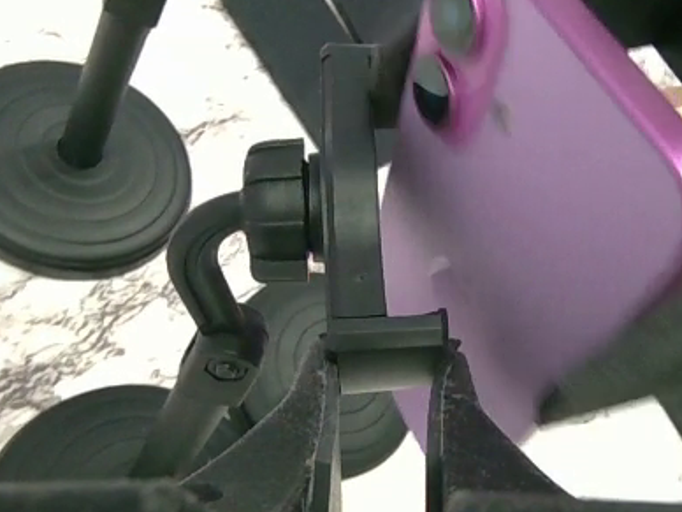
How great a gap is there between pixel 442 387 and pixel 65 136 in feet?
0.857

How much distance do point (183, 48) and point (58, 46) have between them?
68mm

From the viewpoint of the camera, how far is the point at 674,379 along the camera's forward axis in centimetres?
10.4

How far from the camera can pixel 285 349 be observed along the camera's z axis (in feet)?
1.162

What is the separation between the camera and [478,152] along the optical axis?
12.1cm

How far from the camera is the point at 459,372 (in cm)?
12.1

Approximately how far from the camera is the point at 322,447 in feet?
0.304

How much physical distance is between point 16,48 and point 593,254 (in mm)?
350

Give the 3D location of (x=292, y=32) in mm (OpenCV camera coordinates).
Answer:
(-30, -144, 455)

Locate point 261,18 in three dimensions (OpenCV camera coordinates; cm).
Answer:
(-4.9, -14.9, 44.7)

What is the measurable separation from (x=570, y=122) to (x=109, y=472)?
264 mm

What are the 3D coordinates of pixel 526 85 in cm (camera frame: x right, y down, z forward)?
(2.9, -2.6, 10.4)

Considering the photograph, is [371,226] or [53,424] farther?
[53,424]

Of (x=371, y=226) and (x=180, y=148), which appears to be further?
(x=180, y=148)

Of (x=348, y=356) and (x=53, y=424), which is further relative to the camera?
(x=53, y=424)

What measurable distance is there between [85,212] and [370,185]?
234 mm

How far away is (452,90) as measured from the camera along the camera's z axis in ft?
0.398

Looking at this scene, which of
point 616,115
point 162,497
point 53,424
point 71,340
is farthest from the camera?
point 71,340

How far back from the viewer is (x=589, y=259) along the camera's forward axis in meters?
0.103

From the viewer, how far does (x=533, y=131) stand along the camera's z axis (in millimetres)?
106

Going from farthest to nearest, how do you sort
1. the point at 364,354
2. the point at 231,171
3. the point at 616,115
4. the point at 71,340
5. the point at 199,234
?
the point at 231,171, the point at 71,340, the point at 199,234, the point at 364,354, the point at 616,115

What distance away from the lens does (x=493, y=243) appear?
12.5 cm
